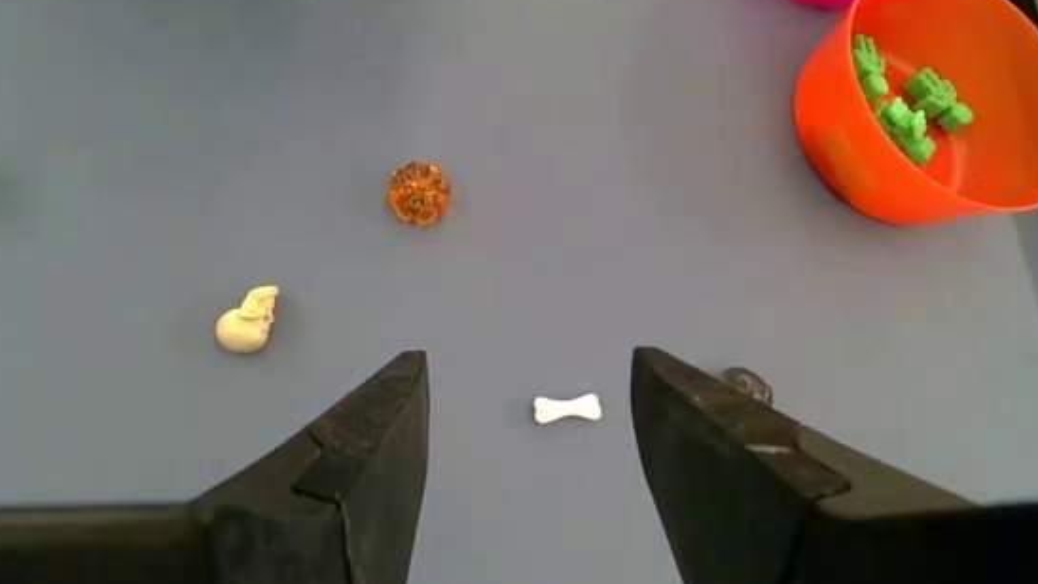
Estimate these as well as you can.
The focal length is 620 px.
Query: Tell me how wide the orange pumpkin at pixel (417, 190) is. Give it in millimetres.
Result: 23 millimetres or so.
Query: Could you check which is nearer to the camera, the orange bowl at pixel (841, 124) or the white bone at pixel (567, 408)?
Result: The white bone is nearer.
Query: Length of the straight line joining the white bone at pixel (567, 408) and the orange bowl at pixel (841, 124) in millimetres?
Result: Just about 169 millimetres.
